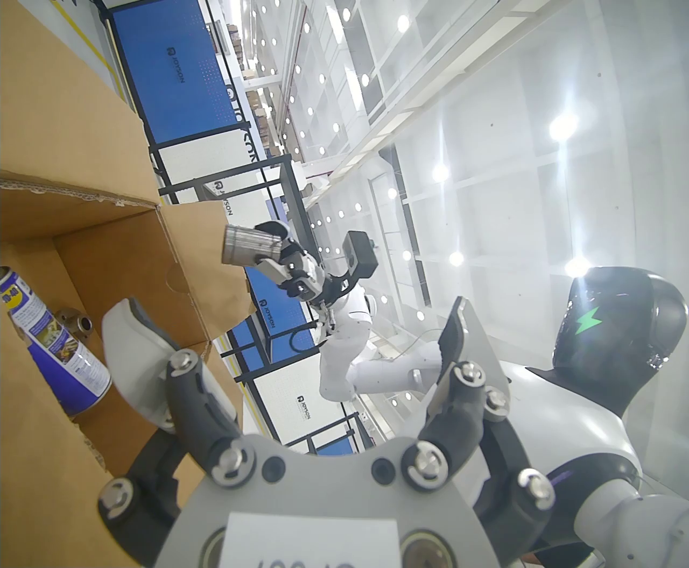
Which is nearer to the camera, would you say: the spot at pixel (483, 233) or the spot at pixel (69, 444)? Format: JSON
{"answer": "spot at pixel (69, 444)"}
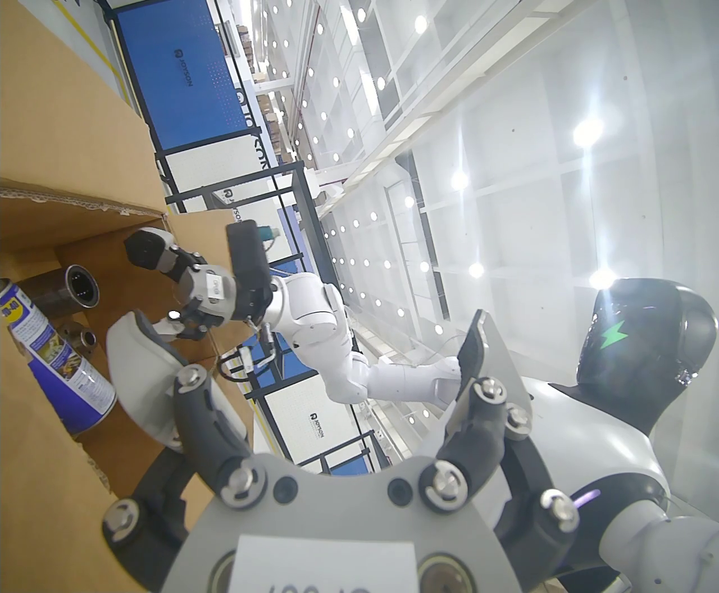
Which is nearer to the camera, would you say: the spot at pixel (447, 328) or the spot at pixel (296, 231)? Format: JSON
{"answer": "spot at pixel (296, 231)"}
